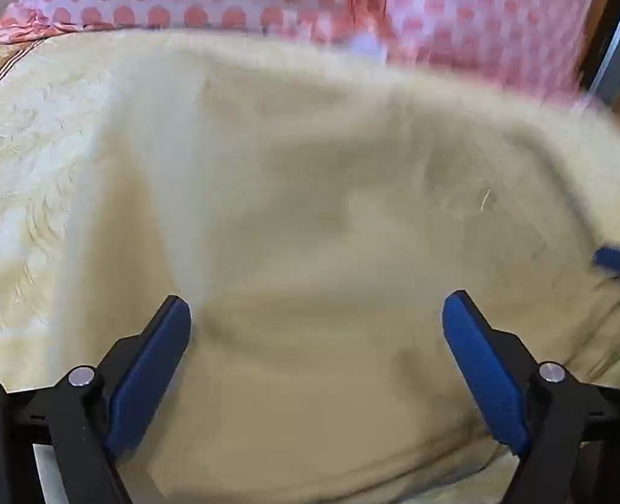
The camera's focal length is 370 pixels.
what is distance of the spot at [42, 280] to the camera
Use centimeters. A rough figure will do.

13 cm from the camera.

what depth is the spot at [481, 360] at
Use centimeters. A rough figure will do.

The camera is 9 cm from the spot at [481, 360].

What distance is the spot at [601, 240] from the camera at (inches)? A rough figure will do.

9 in.

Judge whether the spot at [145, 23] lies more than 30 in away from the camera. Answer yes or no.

No.

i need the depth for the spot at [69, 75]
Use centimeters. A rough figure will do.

The camera is 25 cm from the spot at [69, 75].

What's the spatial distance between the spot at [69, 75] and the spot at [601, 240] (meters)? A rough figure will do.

Best guess: 0.47 m.

